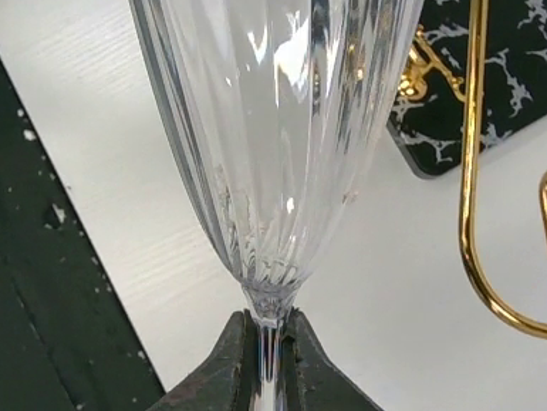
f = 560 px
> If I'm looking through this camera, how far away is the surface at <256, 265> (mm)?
roughly 114 mm
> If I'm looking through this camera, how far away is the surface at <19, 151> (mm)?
roughly 424 mm
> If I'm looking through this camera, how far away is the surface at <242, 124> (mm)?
roughly 110 mm
